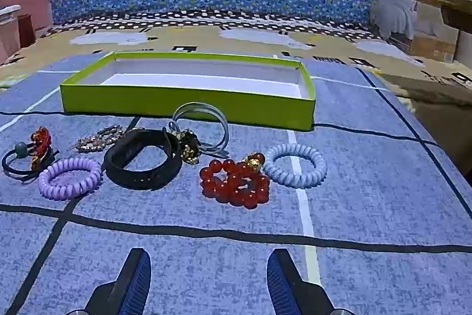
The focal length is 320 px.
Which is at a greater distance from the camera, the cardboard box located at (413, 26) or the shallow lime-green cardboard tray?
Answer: Of the cardboard box located at (413, 26) and the shallow lime-green cardboard tray, the more remote from the camera is the cardboard box.
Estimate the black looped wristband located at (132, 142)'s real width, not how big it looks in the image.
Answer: The black looped wristband located at (132, 142) is roughly 5.9 cm across.
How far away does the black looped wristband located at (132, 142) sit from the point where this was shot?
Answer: The distance from the camera to the black looped wristband located at (132, 142) is 25.4 cm.
